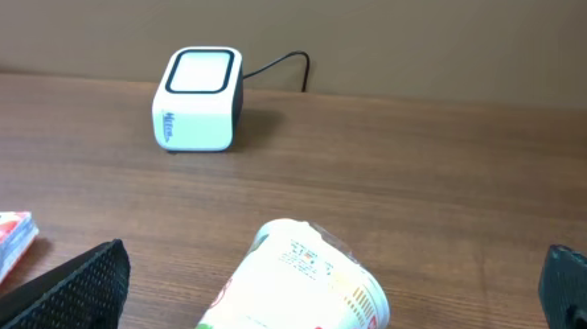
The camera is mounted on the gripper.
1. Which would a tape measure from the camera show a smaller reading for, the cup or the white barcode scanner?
the cup
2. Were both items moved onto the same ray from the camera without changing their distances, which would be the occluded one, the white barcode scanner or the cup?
the white barcode scanner
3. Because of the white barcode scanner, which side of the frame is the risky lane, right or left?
left
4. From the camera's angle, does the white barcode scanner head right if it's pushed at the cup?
yes
